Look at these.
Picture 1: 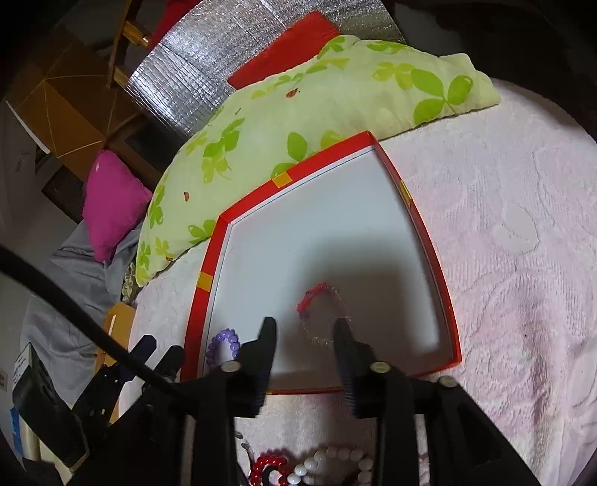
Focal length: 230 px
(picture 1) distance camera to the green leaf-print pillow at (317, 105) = 24.5cm
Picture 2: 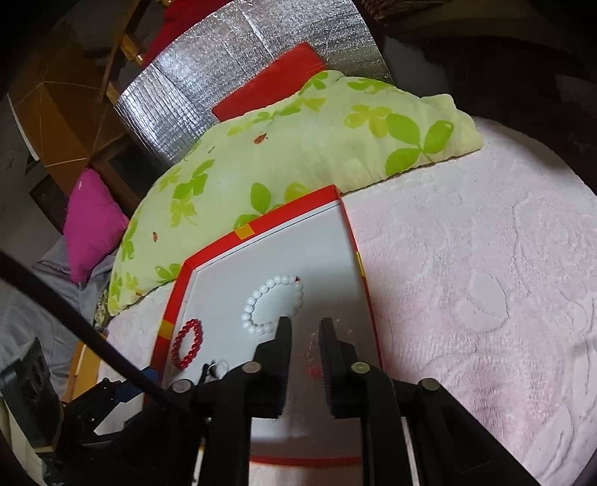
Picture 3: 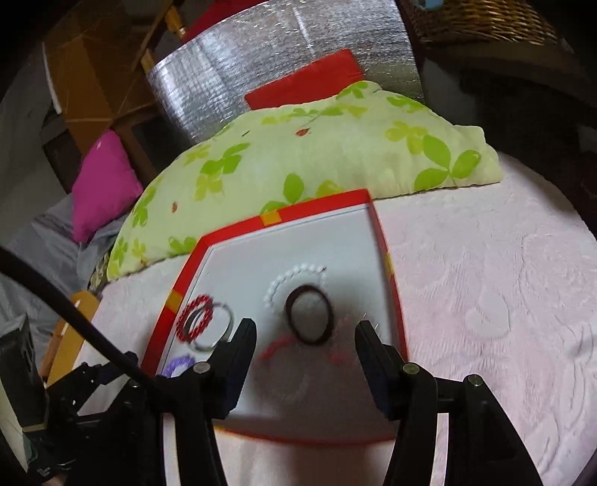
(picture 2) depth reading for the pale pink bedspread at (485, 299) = 13.3cm
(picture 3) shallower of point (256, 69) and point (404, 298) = point (404, 298)
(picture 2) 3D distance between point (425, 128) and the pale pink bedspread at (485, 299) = 20.6cm
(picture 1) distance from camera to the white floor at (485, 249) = 13.8cm
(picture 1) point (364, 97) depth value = 22.5cm
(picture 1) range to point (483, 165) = 16.6cm
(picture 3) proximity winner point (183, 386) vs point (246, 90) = point (183, 386)
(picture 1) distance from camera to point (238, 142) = 30.8cm
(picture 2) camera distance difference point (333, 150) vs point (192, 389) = 18.3cm
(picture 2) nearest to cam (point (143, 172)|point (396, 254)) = point (396, 254)
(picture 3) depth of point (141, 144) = 67.2cm
